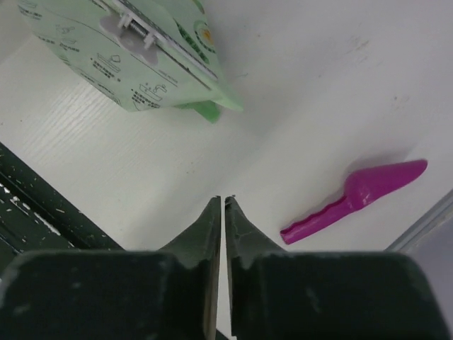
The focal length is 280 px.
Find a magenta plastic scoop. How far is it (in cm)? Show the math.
Location: (367, 184)
Endpoints: (280, 232), (412, 160)
Size in pixels = √((412 − 280)² + (232 − 160)²) = 150 px
Real size ≈ 21.5 cm
Distance from the camera = focal length × real size ÷ size in pixels = 280 × 21.5 ÷ 150 = 40.1 cm
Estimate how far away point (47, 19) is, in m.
0.23
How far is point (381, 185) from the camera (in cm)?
38.0
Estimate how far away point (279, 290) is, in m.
0.03
